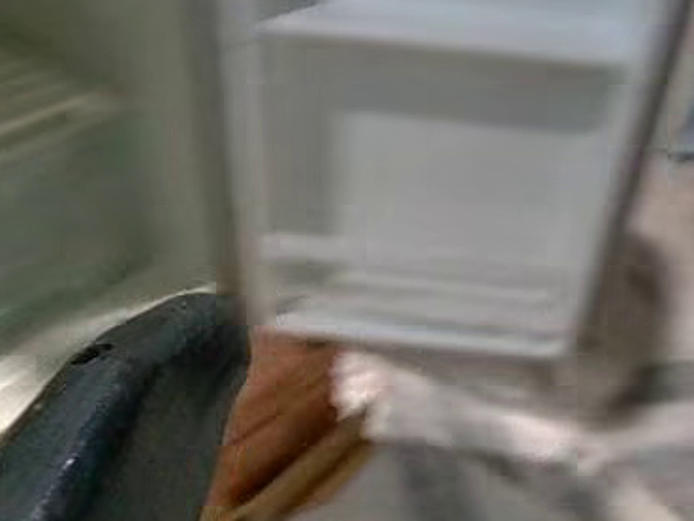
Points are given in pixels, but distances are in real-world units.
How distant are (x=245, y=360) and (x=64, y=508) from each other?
0.05m

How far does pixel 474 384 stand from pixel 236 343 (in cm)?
111.6

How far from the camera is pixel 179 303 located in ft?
0.32

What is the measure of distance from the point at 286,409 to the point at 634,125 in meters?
0.50

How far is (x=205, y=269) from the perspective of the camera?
2.705ft

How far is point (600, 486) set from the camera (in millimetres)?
1020

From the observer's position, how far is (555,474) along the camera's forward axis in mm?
1037

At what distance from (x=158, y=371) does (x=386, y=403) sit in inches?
42.90

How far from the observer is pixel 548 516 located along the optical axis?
3.207ft

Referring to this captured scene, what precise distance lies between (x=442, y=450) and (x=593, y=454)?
0.22m

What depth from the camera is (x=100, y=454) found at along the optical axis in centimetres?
6.6

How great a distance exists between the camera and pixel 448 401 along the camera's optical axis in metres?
1.15

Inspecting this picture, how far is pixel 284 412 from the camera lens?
87.6 cm

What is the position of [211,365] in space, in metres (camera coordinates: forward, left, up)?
(0.093, 0.016, -0.013)

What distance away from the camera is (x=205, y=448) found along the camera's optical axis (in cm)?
9.1

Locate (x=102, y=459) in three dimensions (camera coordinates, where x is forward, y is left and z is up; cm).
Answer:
(6.6, 2.0, -1.7)

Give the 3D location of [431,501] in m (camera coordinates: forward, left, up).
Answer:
(0.995, -0.112, -0.320)
